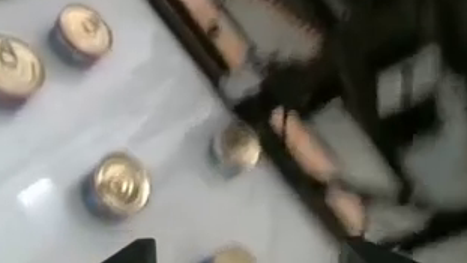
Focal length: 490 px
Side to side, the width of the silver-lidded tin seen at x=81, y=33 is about 8.3 centimetres.
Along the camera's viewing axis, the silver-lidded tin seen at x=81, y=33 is 69.9 centimetres out.
